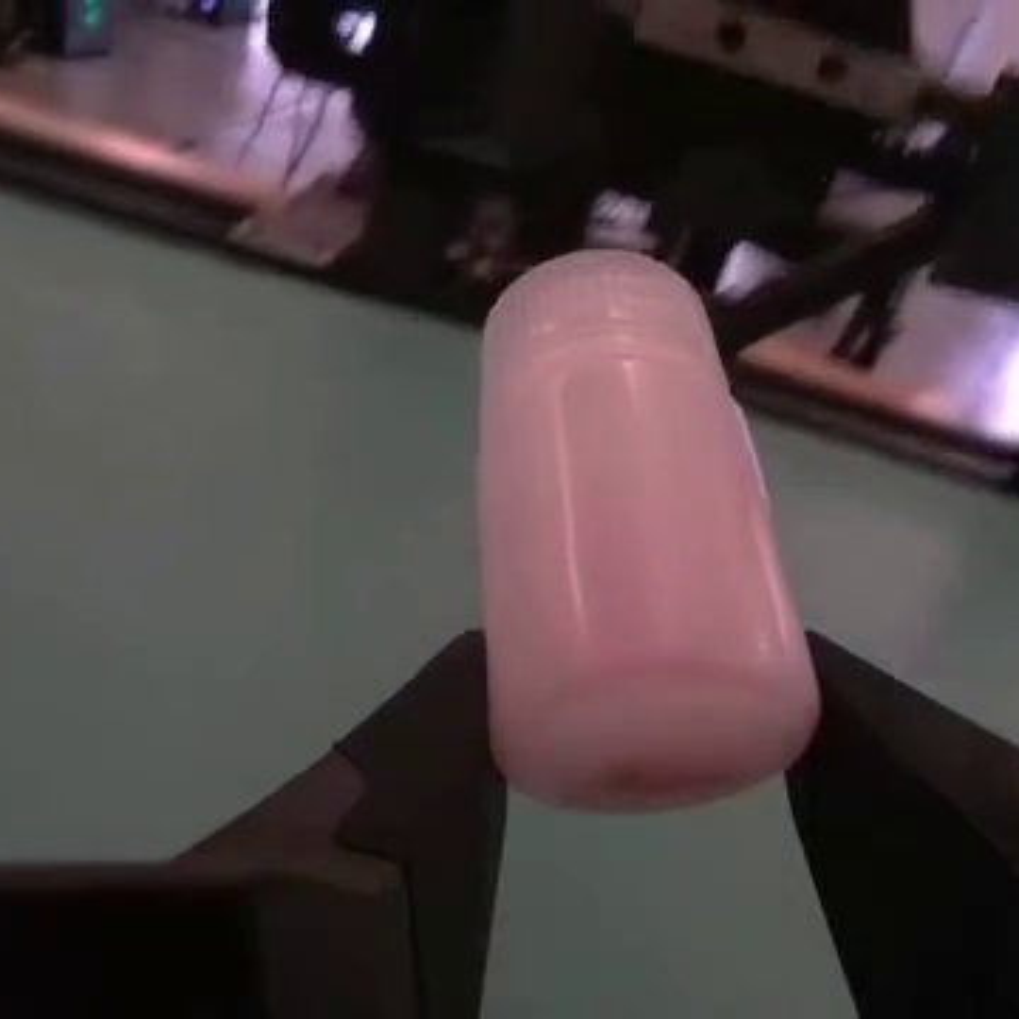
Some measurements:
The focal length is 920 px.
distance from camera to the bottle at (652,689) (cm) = 8.2
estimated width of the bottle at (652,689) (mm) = 29
